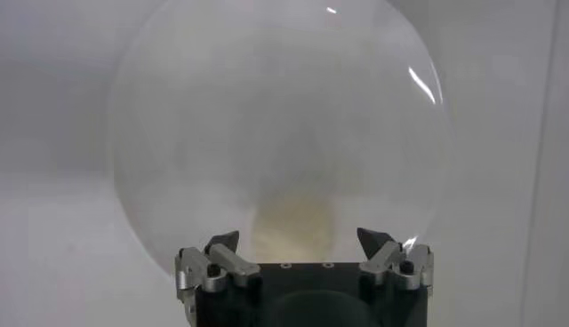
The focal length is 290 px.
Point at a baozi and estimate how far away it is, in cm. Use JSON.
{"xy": [293, 225], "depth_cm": 28.7}
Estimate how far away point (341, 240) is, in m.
0.300
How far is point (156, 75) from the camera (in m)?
0.247
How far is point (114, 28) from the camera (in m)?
0.241
